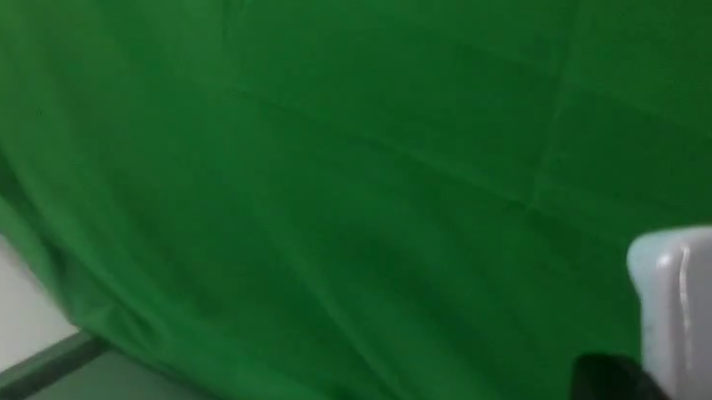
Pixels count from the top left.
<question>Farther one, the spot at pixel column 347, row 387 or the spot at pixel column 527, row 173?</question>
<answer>spot at pixel column 347, row 387</answer>
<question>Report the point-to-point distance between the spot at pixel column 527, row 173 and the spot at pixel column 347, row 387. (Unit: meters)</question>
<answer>0.149</answer>
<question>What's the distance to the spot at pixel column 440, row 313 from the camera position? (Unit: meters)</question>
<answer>0.393</answer>
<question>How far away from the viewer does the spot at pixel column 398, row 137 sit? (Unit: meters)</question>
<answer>0.381</answer>
